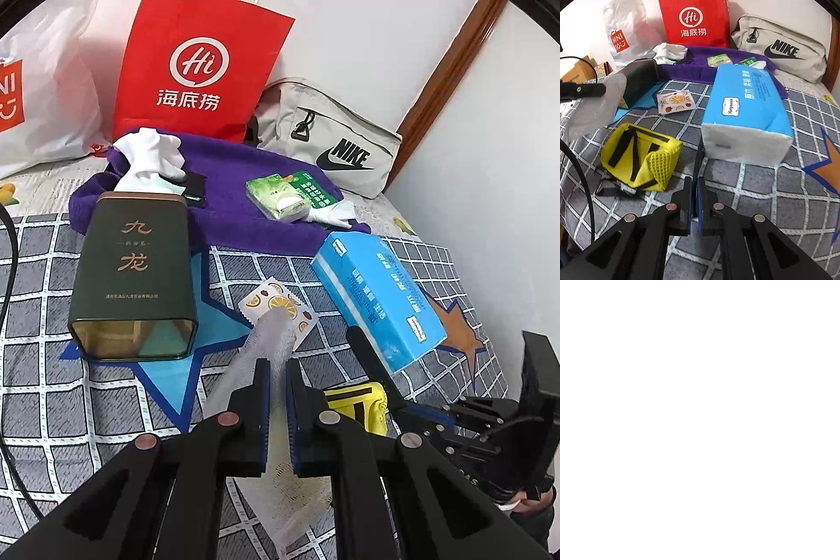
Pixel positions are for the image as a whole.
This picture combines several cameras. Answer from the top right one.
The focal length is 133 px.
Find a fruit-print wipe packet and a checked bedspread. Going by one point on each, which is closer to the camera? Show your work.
Fruit-print wipe packet: pixel (676, 102), depth ≈ 21.8 cm
Checked bedspread: pixel (766, 194), depth ≈ 11.7 cm
Depths: 11.7 < 21.8
Closer to the camera: checked bedspread
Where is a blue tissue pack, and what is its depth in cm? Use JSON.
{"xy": [746, 112], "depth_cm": 10.9}
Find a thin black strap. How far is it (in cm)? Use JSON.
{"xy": [698, 159], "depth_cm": 14.6}
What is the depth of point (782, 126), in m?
0.10
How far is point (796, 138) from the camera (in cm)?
15.4
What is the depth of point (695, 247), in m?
0.10
